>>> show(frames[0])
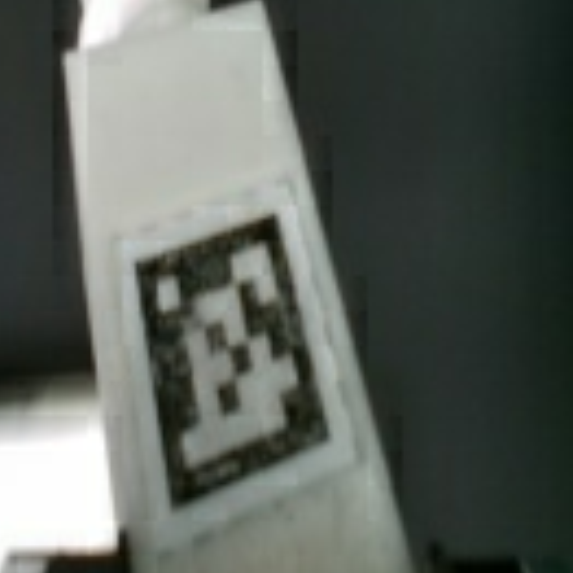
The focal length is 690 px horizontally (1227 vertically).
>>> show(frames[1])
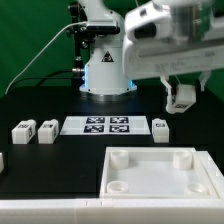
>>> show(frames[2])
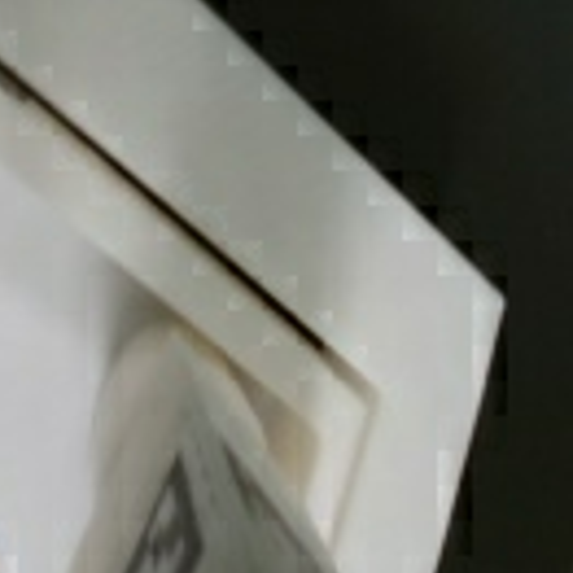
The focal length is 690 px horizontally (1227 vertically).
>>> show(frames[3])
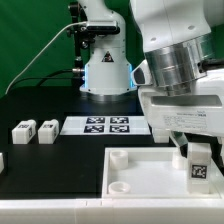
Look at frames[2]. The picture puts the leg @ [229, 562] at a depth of 7.3 cm.
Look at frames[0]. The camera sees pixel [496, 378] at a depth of 23.5 cm.
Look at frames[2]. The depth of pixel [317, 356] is 12.9 cm.
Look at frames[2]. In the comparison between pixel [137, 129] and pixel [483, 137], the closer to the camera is pixel [137, 129].
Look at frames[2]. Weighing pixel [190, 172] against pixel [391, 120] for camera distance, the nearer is pixel [190, 172].
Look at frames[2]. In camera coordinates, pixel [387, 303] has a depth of 13.1 cm.
